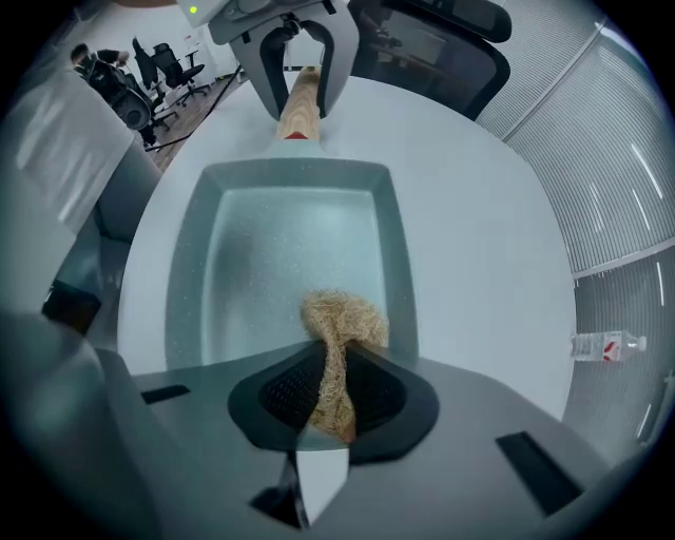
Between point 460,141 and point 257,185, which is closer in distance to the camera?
point 257,185

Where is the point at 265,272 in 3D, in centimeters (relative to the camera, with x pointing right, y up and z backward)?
(-5.4, -0.4, -11.0)

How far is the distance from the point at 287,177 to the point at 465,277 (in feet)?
0.592

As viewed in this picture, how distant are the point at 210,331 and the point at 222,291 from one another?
1.25 inches

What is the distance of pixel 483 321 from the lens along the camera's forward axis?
0.117 metres

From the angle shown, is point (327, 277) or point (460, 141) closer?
point (327, 277)

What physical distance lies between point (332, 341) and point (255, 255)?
8.4cm

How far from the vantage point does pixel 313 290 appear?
110 mm

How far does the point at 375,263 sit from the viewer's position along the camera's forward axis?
0.120 metres

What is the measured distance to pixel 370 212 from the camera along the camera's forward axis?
0.128 metres

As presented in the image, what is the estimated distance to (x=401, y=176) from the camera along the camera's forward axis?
0.147 metres

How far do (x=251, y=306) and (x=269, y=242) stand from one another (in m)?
0.049

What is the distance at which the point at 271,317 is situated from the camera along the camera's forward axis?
0.103 m

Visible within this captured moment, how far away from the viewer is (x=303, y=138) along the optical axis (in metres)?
0.100

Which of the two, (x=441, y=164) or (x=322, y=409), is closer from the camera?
(x=322, y=409)

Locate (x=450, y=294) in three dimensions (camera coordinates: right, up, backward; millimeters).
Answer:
(96, -23, -121)

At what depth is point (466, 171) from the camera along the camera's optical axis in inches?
6.64

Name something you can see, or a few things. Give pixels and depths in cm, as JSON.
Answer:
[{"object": "pan", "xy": [284, 253], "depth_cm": 11.4}, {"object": "scrubber", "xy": [344, 326], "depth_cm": 10.7}]
